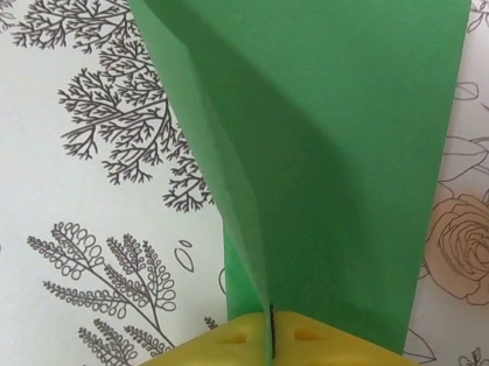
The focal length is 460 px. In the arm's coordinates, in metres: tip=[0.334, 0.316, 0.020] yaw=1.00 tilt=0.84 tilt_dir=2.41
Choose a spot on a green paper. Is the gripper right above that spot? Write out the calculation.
Green paper: pixel (306, 58)
Going straight down, the gripper lands at: (266, 336)
Offset right in the picture ≈ 0.011 m
Offset up in the picture ≈ 0.069 m
Picture right, in the arm's axes = (cos(yaw), sin(yaw)) = (cos(1.00), sin(1.00)) = (0.540, 0.841)
Picture up, in the arm's axes = (-sin(yaw), cos(yaw)) = (-0.841, 0.540)
Move = offset right * picture right + offset up * picture up = 0.011 * (0.540, 0.841) + 0.069 * (-0.841, 0.540) = (-0.052, 0.047) m
Goal = tip + move = (0.334, 0.316) + (-0.052, 0.047) = (0.282, 0.363) m
Length of the move = sqrt((-0.052)^2 + 0.047^2) = 0.070 m
Lined up (within 0.02 m)? 0.070 >= 0.02, so no
